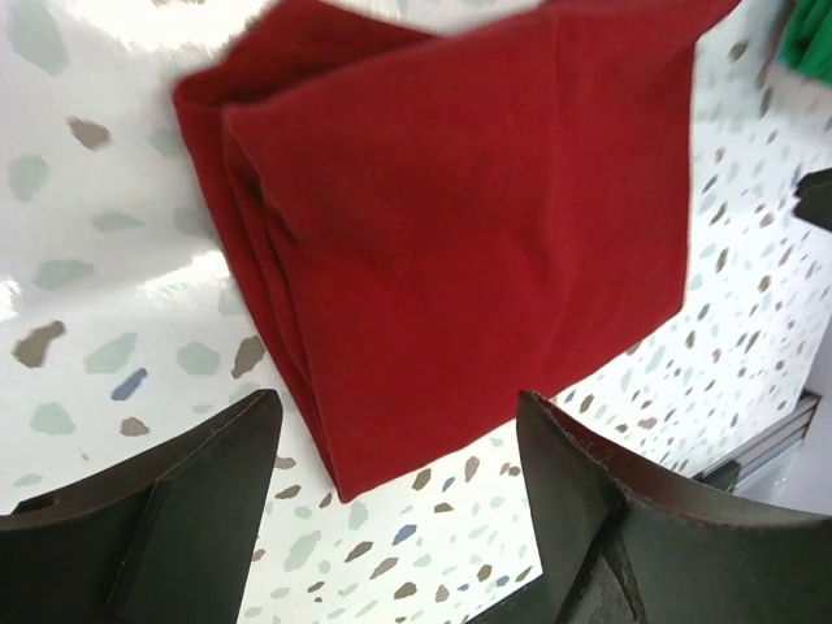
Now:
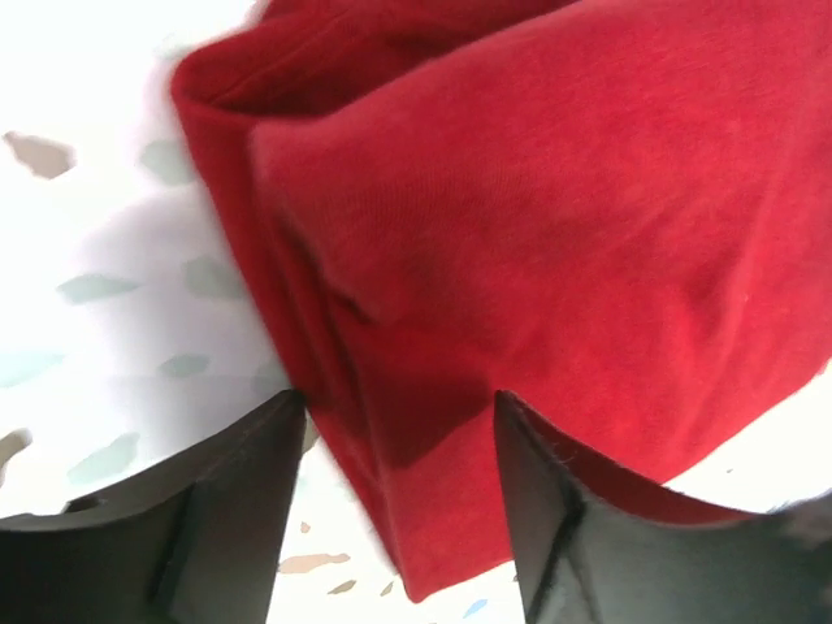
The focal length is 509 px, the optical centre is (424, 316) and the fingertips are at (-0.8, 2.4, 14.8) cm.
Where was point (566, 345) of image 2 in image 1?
[436, 272]
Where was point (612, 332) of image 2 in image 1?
[469, 265]
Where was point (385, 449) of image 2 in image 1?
[313, 356]
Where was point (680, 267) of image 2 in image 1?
[505, 217]
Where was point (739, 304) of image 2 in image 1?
[561, 251]
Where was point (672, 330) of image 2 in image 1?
[514, 267]
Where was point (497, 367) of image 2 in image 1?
[388, 285]
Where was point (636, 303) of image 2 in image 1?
[480, 243]
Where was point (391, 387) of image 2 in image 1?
[315, 298]
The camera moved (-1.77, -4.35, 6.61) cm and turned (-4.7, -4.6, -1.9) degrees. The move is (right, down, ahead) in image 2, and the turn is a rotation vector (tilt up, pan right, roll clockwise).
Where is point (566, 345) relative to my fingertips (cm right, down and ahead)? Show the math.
Match in image 1: (436, 272)
Lens distortion: small
With the camera's turn undone = (436, 272) rotated by (4.7, 4.6, 1.9) degrees = (480, 230)
Disparity in y = 230 - 345 = -115 px
Pixels from centre = 230 - 316 = -86 px
Depth = (focal length * move down - pixels from centre * move ahead) / disparity = (509 * (-4.35) - (-86) * 6.61) / (-115) = (-2214.15 - (-568.46)) / (-115) = -1645.69 / (-115) = 14.3 cm
Right of the camera = (x - centre x) * depth / focal length = (566 - 424) * 14.3 / 509 = 4.0 cm
Down from the camera = (y - centre y) * depth / focal length = (345 - 316) * 14.3 / 509 = 0.8 cm
From the fingertips = (right, down, depth) - fingertips = (4.0, 0.8, 14.3) - (-0.8, 2.4, 14.8) = (4.8, -1.6, -0.5) cm
Between the fingers? maybe
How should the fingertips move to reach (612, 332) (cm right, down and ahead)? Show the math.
Match in image 1: (469, 265)
Lens distortion: small
With the camera's turn undone = (469, 265) rotated by (4.7, 4.6, 1.9) degrees = (514, 224)
Disparity in y = 224 - 332 = -108 px
Pixels from centre = 224 - 316 = -92 px
Depth = (focal length * move down - pixels from centre * move ahead) / disparity = (509 * (-4.35) - (-92) * 6.61) / (-108) = (-2214.15 - (-608.12)) / (-108) = -1606.03 / (-108) = 14.9 cm
Right of the camera = (x - centre x) * depth / focal length = (612 - 424) * 14.9 / 509 = 5.5 cm
Down from the camera = (y - centre y) * depth / focal length = (332 - 316) * 14.9 / 509 = 0.5 cm
From the fingertips = (right, down, depth) - fingertips = (5.5, 0.5, 14.9) - (-0.8, 2.4, 14.8) = (6.3, -1.9, 0.1) cm
Between the fingers? no
